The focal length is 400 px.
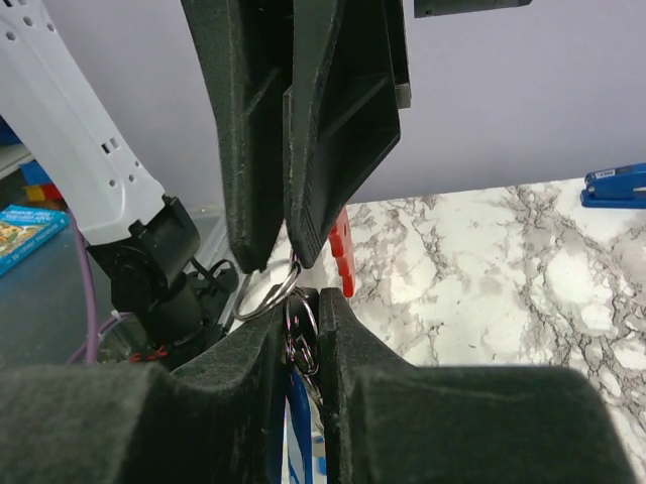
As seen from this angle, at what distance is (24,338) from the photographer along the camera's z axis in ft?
1.583

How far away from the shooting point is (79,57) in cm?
55.5

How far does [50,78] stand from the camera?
0.907 ft

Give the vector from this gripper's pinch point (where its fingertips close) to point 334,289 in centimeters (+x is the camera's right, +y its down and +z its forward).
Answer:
(1.0, -0.2, -1.3)

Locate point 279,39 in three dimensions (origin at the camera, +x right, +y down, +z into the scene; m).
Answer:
(-0.016, -0.069, 0.134)

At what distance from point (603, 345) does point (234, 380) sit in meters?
0.359

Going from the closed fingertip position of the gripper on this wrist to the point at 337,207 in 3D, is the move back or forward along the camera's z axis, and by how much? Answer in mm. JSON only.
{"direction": "back", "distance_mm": 27}

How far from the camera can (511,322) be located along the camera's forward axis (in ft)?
1.174

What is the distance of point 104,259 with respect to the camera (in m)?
0.345

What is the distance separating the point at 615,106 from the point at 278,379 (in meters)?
0.604

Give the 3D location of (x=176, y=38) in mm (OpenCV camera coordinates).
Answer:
(-200, -276, 530)

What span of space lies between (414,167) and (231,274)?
1.005ft

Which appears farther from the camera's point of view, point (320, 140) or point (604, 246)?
point (604, 246)

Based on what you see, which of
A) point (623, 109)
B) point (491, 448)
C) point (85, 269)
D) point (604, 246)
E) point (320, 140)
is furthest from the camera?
point (623, 109)

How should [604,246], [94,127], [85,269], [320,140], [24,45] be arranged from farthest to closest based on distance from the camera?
[604,246] → [85,269] → [94,127] → [24,45] → [320,140]

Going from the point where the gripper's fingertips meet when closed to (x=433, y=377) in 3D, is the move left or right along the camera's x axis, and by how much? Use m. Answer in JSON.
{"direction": "right", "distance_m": 0.016}

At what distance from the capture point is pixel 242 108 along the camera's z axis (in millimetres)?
111

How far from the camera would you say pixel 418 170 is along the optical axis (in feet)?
1.939

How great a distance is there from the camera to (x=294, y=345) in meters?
0.112

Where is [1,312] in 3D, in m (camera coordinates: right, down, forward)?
(-0.448, 0.095, 0.543)

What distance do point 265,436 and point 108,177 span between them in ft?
0.989

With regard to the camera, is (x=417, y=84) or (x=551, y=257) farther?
(x=417, y=84)

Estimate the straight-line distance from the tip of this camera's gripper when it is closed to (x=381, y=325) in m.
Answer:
0.253

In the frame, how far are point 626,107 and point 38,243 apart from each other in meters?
0.926

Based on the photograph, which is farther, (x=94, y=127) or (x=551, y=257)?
(x=551, y=257)

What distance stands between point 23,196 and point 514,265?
2.338 m

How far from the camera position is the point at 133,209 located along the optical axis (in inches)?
12.96
